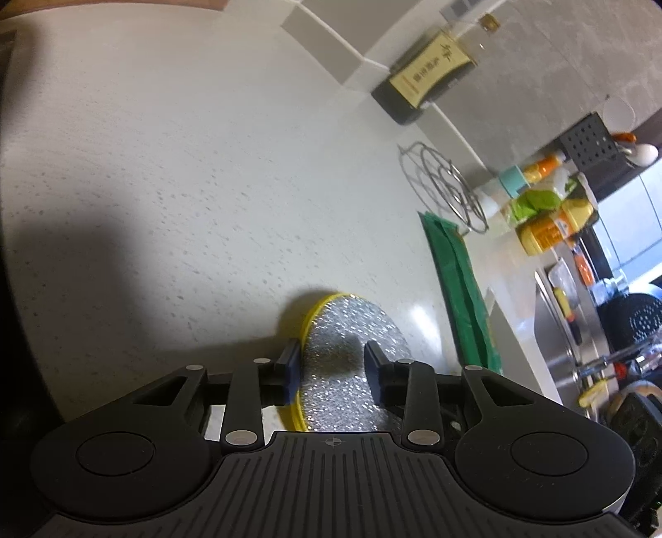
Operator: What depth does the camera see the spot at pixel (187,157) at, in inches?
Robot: Somewhere near 7.1 in.
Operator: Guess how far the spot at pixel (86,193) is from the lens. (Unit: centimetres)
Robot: Close to 12.5 cm.
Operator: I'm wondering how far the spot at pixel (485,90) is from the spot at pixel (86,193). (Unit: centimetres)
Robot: ~61.9 cm
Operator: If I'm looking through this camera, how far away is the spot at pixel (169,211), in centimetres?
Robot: Looks like 15.7 cm.
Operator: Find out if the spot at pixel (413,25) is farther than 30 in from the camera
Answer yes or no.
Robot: no
